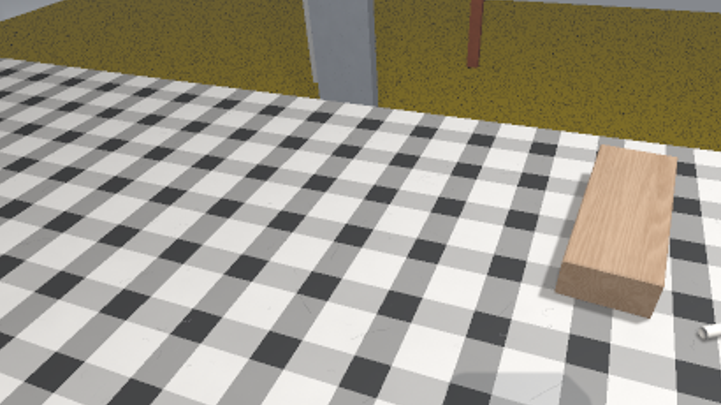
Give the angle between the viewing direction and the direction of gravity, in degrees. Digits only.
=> 56
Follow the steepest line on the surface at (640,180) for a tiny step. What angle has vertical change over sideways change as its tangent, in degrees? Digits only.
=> 0
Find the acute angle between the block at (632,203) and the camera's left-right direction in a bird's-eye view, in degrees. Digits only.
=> 62
